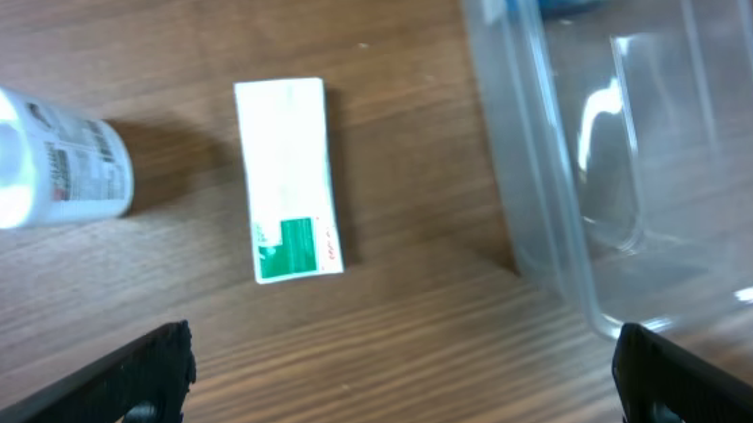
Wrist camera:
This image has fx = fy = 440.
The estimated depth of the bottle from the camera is 18.9 centimeters.
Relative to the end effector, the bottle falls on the left.
